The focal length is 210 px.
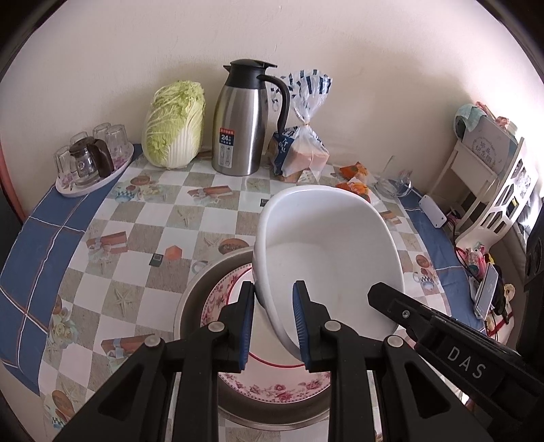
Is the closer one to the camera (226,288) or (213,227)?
(226,288)

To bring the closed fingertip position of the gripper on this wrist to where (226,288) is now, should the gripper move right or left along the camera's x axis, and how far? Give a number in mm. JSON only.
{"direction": "left", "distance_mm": 55}

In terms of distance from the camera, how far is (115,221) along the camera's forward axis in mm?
333

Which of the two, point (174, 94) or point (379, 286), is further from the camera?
point (174, 94)

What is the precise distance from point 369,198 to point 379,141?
0.250 m

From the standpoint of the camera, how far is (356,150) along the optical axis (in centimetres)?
59.7

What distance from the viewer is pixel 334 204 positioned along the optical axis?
0.485 feet

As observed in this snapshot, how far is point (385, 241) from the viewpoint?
5.60 inches

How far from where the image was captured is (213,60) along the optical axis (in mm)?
383

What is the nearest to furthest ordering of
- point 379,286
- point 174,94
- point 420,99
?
point 379,286 < point 174,94 < point 420,99

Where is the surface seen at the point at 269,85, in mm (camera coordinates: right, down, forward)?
(-4, -336, 389)

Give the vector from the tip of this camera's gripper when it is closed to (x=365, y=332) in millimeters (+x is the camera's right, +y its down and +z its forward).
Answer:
(70, 38, 1)

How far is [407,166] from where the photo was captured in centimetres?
62.5

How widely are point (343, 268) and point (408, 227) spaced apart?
46.7cm

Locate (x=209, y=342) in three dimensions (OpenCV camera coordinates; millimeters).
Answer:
(-24, 41, 70)

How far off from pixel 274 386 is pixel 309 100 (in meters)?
0.500

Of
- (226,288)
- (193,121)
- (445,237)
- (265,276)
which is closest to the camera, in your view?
(265,276)

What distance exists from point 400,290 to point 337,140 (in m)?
0.565

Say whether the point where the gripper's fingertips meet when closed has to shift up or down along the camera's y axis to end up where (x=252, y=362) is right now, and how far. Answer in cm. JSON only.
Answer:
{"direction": "down", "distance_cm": 11.7}

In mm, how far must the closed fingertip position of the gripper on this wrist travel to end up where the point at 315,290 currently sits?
47

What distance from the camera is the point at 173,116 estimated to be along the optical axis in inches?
13.66

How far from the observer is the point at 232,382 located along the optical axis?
0.558ft

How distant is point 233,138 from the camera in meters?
0.419

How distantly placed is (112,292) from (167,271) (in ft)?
0.338

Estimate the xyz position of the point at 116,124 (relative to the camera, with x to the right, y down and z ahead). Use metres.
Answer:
(-0.454, -0.319, 0.422)

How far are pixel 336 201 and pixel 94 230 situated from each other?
0.432 metres

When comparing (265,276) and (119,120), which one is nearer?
(265,276)
